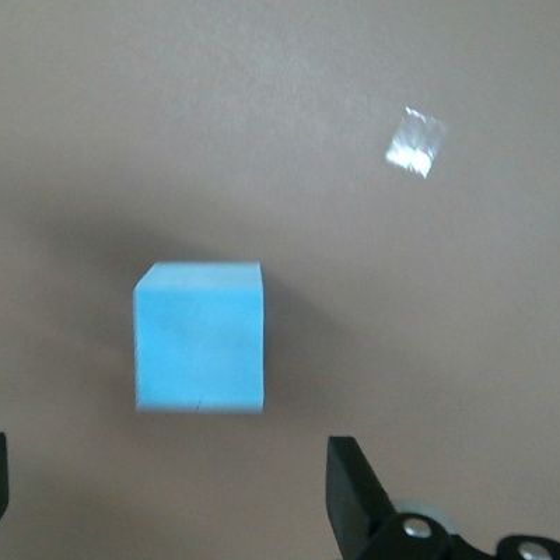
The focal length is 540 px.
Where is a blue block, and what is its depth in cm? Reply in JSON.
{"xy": [196, 311], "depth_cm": 26.0}
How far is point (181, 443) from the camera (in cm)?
33.4
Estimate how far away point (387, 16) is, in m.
0.287
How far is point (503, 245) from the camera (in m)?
0.303
